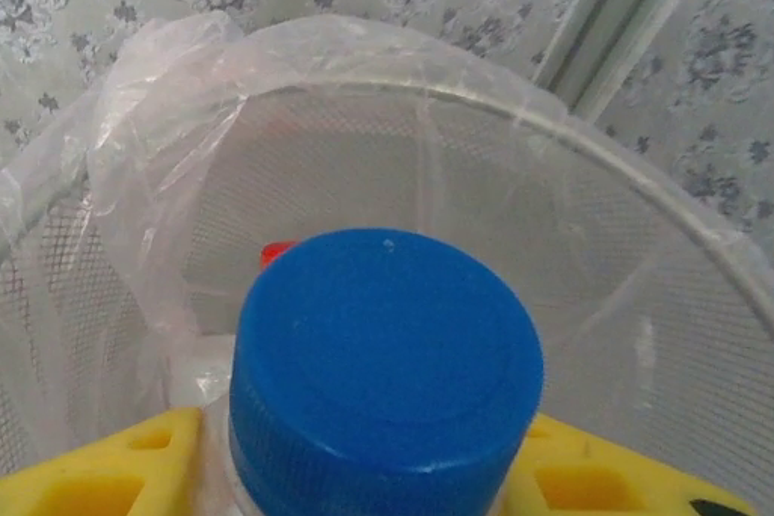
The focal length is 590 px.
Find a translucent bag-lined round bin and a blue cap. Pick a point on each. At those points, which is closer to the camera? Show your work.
Translucent bag-lined round bin: pixel (73, 308), depth ≈ 19.2 cm
Blue cap: pixel (383, 394), depth ≈ 5.9 cm
Compare the depths: 5.9 < 19.2
Closer: blue cap
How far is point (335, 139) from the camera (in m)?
0.241
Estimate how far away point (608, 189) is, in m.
0.223
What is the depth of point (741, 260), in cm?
20.2
